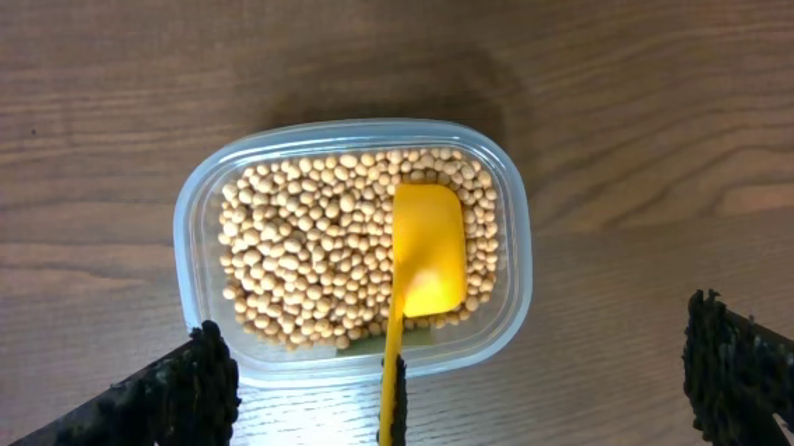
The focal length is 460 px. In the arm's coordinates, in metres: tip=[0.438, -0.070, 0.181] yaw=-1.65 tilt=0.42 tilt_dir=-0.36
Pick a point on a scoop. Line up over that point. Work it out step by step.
Scoop: pixel (427, 227)
Where the gripper would land: (413, 262)
Offset right in the picture: about 0.006 m
Offset up in the picture: about 0.016 m
Picture right, in the arm's axes = (cos(yaw), sin(yaw)) = (cos(-1.65), sin(-1.65)) = (-0.079, -0.997)
Picture up, in the arm's axes = (-sin(yaw), cos(yaw)) = (0.997, -0.079)
Move = offset right * picture right + offset up * picture up = 0.006 * (-0.079, -0.997) + 0.016 * (0.997, -0.079) = (0.015, -0.007) m
Target = tip + move = (0.438, -0.070) + (0.015, -0.007) = (0.453, -0.077) m
Length of the move = sqrt(0.015^2 + (-0.007)^2) = 0.017 m
Lined up already (within 0.02 m)? 0.017 < 0.02, so yes
